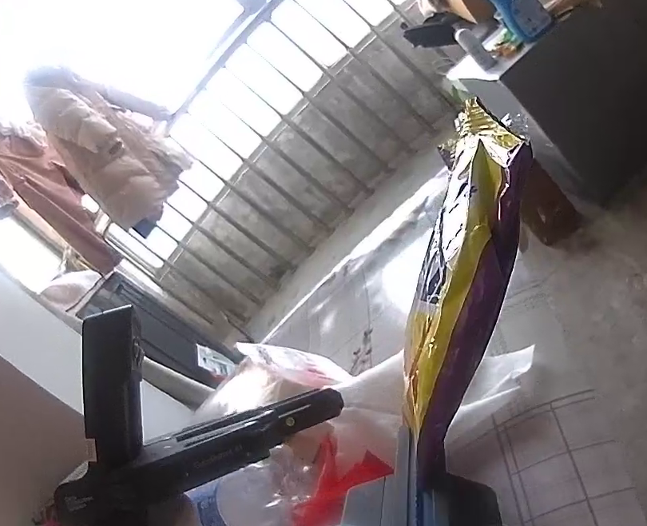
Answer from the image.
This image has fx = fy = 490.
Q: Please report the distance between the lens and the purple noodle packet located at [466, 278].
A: 0.10 m
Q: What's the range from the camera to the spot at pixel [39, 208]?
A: 1.91 m
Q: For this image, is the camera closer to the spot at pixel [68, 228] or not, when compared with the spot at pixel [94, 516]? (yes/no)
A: no
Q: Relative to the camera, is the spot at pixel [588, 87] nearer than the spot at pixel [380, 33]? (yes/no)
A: yes
